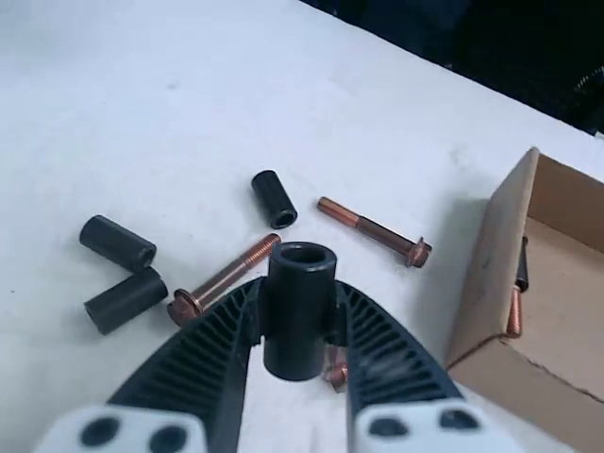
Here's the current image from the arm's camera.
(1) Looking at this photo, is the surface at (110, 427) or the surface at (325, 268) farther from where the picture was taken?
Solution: the surface at (325, 268)
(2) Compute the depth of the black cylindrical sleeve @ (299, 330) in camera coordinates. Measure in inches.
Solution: 4.8in
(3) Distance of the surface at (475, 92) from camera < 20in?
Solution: yep
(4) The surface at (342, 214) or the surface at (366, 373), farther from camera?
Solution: the surface at (342, 214)
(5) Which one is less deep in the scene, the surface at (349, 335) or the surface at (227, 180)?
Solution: the surface at (349, 335)
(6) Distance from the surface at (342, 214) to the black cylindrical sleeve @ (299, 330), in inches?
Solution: 5.9in
